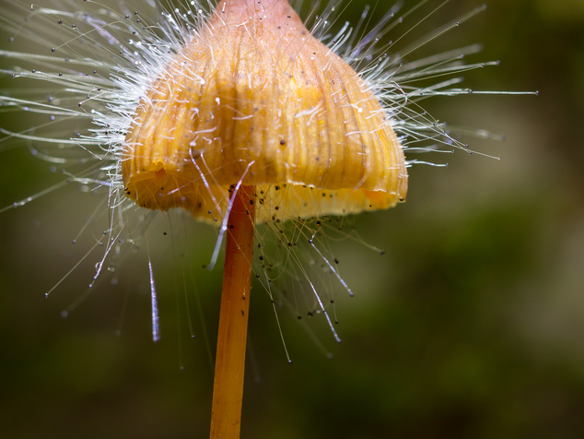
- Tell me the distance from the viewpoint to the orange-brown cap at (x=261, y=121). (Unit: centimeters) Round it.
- 5 cm
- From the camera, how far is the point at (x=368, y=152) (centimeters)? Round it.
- 6 cm
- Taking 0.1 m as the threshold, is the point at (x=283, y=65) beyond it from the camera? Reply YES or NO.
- NO
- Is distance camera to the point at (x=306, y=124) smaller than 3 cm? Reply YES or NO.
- NO
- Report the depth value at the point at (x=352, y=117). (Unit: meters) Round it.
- 0.06 m
